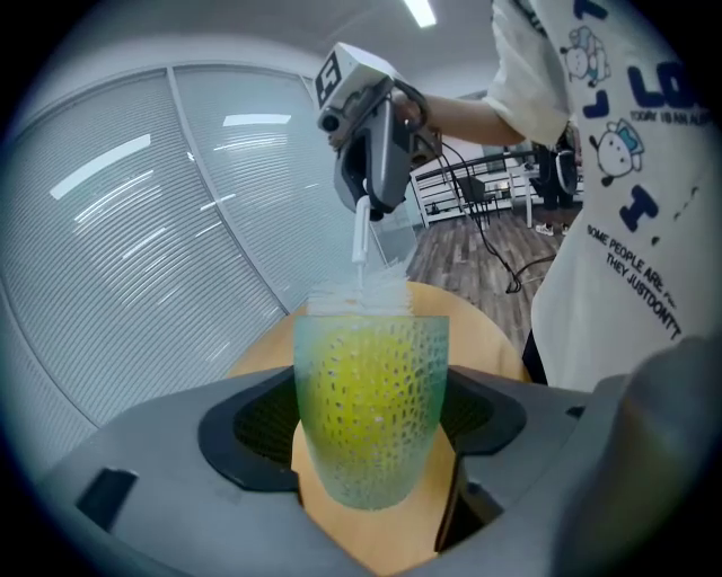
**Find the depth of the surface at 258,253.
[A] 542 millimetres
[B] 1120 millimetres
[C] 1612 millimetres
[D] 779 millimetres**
[D]

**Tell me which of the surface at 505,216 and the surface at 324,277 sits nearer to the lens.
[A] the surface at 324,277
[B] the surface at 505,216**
[A]

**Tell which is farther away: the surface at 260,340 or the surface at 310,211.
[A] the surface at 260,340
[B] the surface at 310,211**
[B]

